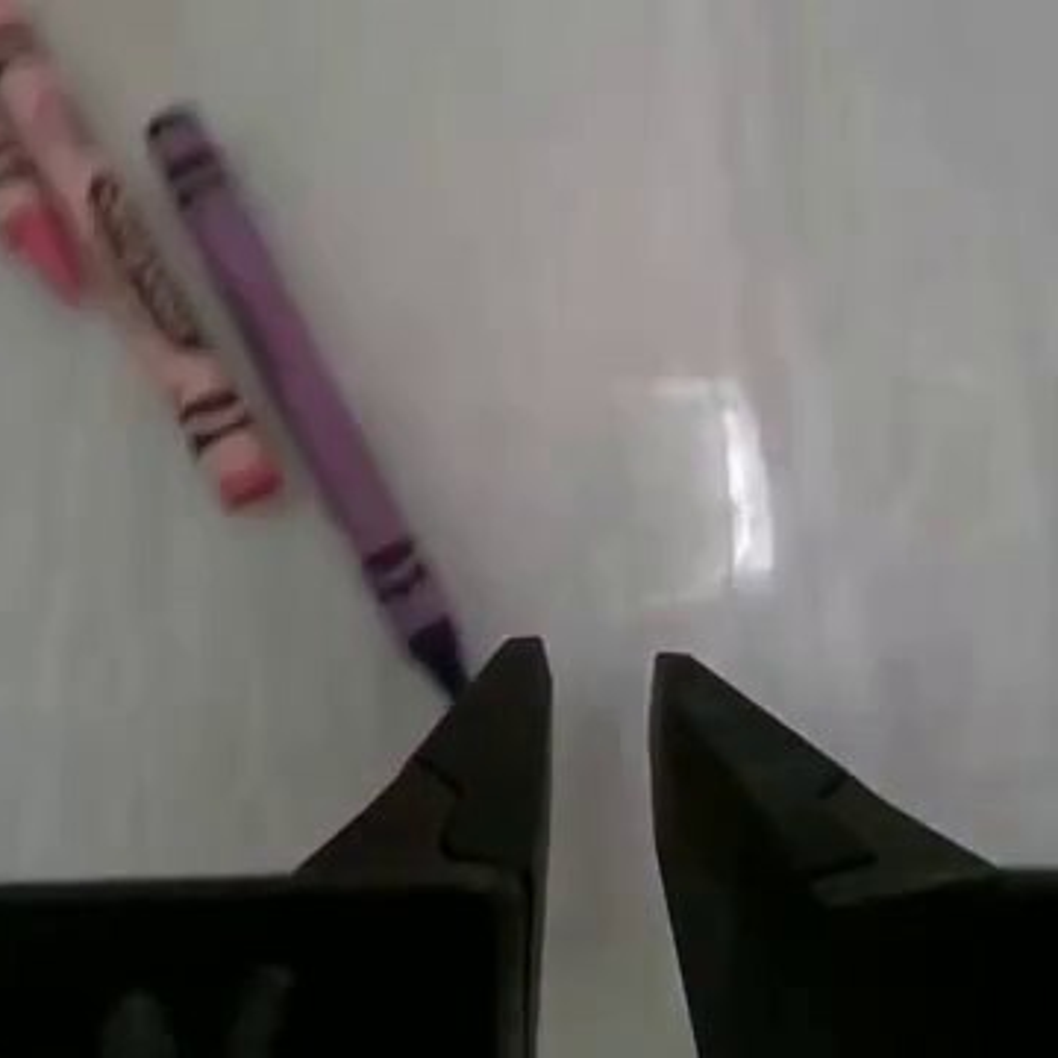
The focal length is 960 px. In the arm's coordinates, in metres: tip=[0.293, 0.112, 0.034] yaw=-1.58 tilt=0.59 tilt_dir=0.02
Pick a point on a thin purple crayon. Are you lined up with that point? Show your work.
Thin purple crayon: pixel (301, 386)
Where the gripper would land: (594, 700)
Offset right in the picture ~ -0.037 m
Offset up in the picture ~ 0.039 m
Picture right, in the arm's axes = (cos(yaw), sin(yaw)) = (cos(-1.58), sin(-1.58)) = (-0.009, -1.000)
Picture up, in the arm's axes = (-sin(yaw), cos(yaw)) = (1.000, -0.009)
Move = offset right * picture right + offset up * picture up = -0.037 * (-0.009, -1.000) + 0.039 * (1.000, -0.009) = (0.039, 0.037) m
New position = tip + move = (0.293, 0.112) + (0.039, 0.037) = (0.332, 0.149) m
Distance to move = sqrt(0.039**2 + 0.037**2) = 0.054 m
Lined up (within 0.02 m)? 0.054 >= 0.02, so no
